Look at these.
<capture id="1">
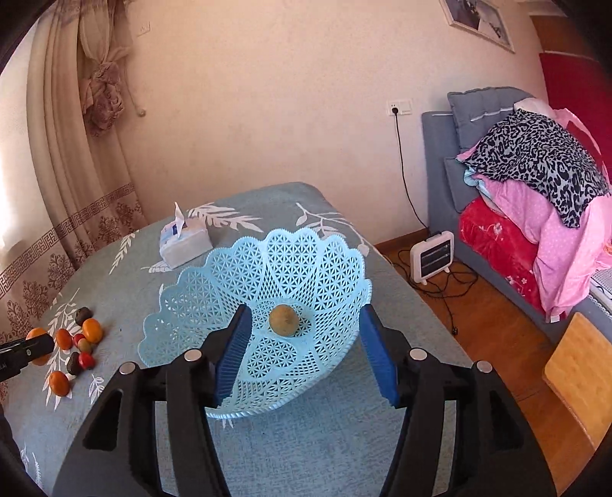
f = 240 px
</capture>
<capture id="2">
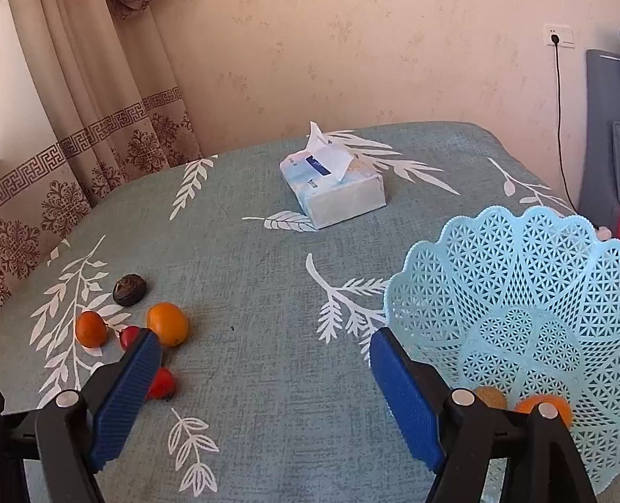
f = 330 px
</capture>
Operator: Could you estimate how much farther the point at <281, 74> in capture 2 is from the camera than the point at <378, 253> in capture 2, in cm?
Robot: Around 69.5 centimeters, I think.
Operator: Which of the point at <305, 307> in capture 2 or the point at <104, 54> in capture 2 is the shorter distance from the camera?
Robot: The point at <305, 307> in capture 2, by the look of it.
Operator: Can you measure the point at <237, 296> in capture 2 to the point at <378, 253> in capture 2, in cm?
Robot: 14.1 centimeters
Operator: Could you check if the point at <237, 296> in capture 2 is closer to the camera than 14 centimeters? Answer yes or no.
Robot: No.
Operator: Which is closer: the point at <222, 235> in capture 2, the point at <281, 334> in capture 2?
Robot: That would be the point at <281, 334> in capture 2.
